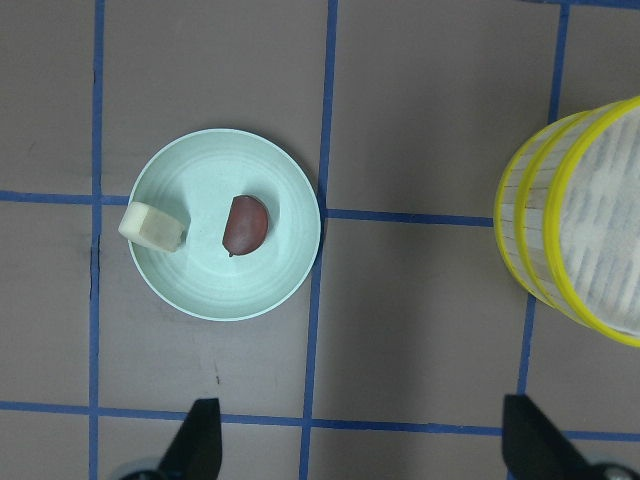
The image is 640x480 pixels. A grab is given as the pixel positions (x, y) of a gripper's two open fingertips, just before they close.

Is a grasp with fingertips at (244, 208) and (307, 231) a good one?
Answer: No

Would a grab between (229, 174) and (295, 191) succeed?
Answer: No

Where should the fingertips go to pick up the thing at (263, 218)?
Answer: [[222, 217], [279, 232]]

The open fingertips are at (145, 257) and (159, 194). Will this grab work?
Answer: Yes

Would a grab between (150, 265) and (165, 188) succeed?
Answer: Yes

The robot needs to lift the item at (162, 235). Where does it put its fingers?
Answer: [[145, 191], [161, 260]]

